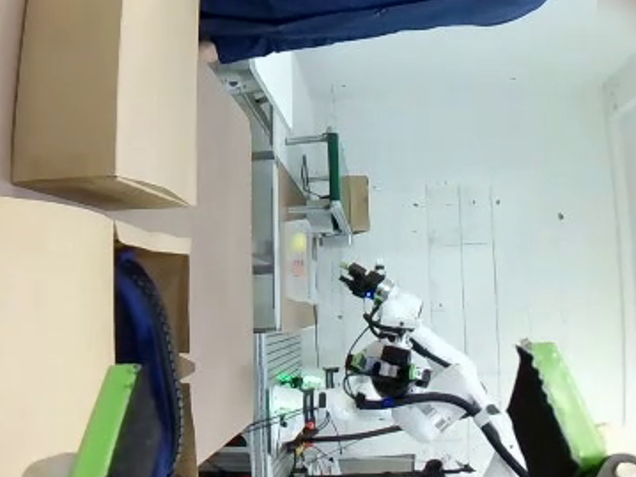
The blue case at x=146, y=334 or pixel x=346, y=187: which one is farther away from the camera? Pixel x=346, y=187
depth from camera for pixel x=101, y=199 54.1 centimeters
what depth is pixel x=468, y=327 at 367.4 centimeters
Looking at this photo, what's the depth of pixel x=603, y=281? 357.2 centimeters
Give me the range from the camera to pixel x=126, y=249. 49.1 centimeters
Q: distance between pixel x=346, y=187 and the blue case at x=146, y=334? 257.3 centimeters
